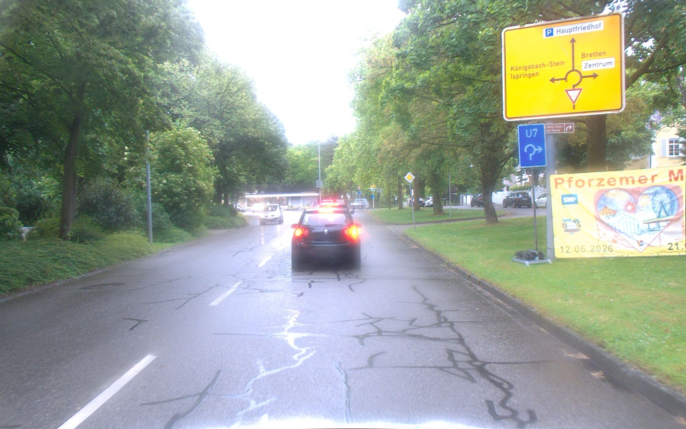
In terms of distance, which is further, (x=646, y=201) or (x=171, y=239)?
(x=171, y=239)

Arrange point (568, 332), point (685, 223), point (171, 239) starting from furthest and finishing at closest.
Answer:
point (171, 239)
point (685, 223)
point (568, 332)

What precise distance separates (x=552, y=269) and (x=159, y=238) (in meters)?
20.1

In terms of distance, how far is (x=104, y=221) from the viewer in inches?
864

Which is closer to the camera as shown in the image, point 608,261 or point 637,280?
point 637,280

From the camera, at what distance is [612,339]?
6058 mm

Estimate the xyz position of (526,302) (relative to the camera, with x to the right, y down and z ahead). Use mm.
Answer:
(2663, 1309, 8651)

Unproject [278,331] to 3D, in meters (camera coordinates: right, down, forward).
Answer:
(-0.88, 1.44, 7.22)

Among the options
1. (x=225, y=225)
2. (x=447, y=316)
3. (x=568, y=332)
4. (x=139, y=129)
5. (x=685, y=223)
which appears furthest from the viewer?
(x=225, y=225)

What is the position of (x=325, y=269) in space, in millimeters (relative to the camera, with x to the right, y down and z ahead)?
(-566, 1342, 13946)

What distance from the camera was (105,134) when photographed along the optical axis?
793 inches

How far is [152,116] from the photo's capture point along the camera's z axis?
20359 mm

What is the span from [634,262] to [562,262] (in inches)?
57.9

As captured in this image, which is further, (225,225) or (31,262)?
(225,225)

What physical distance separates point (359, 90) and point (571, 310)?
38.6 metres

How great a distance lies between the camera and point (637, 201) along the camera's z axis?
40.5ft

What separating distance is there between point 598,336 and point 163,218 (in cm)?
2416

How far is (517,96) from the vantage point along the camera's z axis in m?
13.1

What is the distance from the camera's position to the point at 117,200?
74.7ft

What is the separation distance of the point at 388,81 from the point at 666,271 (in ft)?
39.0

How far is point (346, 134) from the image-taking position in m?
62.7

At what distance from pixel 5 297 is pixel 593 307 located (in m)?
10.7

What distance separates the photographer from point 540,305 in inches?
322
